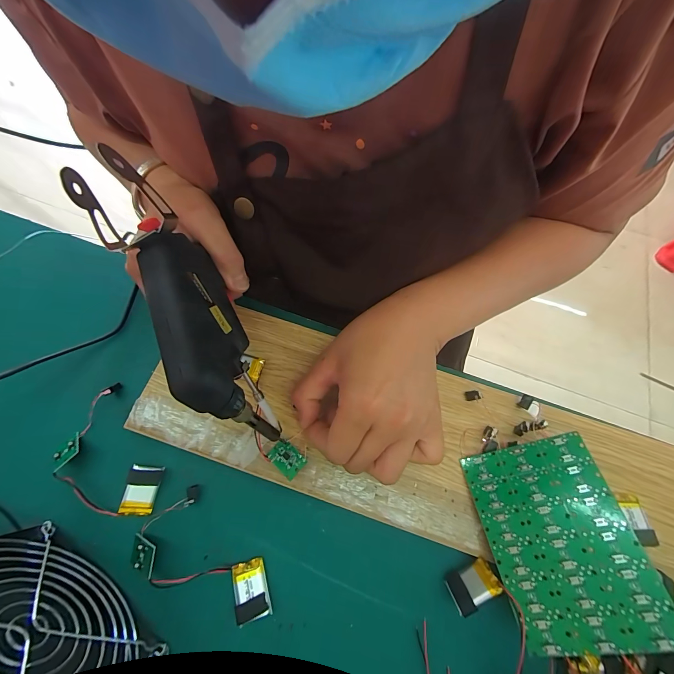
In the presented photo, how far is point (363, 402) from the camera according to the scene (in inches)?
7.25

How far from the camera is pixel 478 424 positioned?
9.58 inches

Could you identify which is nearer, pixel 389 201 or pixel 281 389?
pixel 389 201

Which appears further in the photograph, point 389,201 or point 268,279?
point 268,279

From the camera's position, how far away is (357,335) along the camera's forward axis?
21.2 centimetres

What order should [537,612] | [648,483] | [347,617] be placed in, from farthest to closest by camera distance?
[648,483] > [347,617] > [537,612]

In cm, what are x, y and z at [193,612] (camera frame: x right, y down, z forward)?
(-9.3, 17.8, 20.3)

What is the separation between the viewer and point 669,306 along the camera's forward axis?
1.241 meters

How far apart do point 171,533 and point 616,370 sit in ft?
4.668

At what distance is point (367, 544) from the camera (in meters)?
0.224

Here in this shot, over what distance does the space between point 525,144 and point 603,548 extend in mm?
239

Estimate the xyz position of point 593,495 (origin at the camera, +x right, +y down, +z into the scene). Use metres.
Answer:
(0.156, 0.096, 0.191)

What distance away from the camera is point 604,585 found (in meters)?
0.177

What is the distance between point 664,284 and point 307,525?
1.667 metres

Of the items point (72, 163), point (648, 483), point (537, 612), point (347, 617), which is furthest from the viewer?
point (72, 163)

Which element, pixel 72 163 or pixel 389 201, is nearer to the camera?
pixel 389 201

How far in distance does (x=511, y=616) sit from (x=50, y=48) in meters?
0.481

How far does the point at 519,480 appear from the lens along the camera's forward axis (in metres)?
0.212

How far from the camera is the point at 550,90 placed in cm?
16.5

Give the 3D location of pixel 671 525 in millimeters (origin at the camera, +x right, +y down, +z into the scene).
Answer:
(234, 132, 220)

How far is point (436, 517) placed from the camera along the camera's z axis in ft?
0.719

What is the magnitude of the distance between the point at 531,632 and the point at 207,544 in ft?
0.680

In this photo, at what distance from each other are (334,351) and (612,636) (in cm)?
21.8
